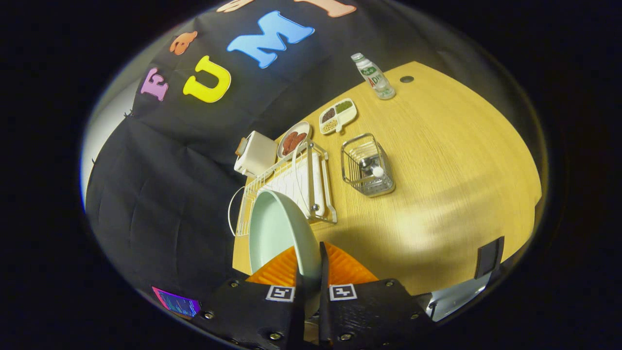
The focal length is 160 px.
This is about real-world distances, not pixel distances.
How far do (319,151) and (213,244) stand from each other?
0.961 meters

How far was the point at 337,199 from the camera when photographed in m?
0.388

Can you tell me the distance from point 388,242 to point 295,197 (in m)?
0.312

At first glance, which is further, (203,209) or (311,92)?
(203,209)

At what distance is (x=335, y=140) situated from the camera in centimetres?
50.3

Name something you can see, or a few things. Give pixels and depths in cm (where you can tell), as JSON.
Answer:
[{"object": "plastic bottle", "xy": [373, 76], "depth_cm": 32.1}, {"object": "white toaster-like box", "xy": [255, 153], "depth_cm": 62.9}, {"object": "pale green plate", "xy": [277, 231]}, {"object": "white wire dish rack", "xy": [296, 187]}, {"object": "wooden table", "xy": [437, 160], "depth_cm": 24.2}, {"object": "small metal wire basket", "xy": [367, 165]}]

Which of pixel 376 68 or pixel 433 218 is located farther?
pixel 376 68

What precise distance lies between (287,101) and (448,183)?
78.0 cm

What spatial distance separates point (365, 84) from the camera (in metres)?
0.535

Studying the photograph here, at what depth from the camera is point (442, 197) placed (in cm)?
20.9

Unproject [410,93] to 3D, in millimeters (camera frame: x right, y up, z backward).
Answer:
(293, 311, -349)

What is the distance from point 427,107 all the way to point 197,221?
50.41 inches

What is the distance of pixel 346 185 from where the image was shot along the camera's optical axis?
38.8 cm

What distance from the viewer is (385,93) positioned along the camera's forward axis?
14.64 inches

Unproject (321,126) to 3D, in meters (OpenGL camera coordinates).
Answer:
(0.025, 0.240, -0.568)

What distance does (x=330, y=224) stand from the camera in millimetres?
364

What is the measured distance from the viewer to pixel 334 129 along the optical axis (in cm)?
50.7

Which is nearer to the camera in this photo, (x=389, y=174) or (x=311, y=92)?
(x=389, y=174)
